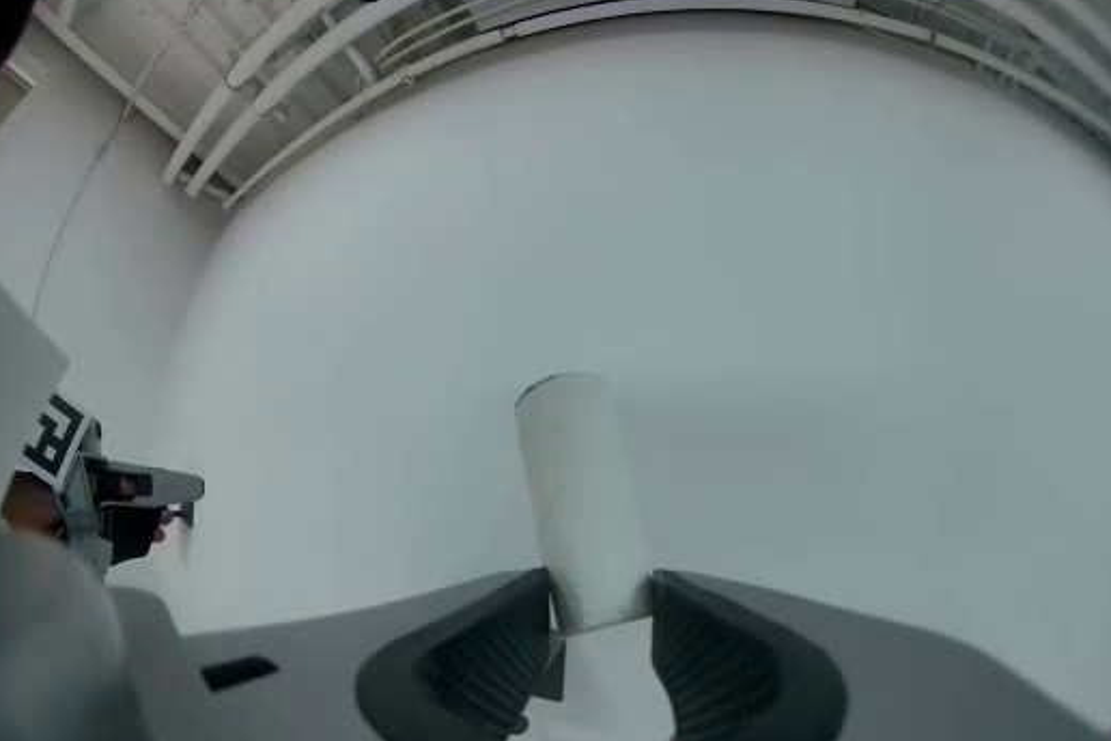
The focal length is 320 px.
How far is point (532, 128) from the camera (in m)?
0.515
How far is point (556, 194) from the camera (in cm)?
44.4
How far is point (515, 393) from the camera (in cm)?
37.1
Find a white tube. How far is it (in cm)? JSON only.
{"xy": [593, 548], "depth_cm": 10.9}
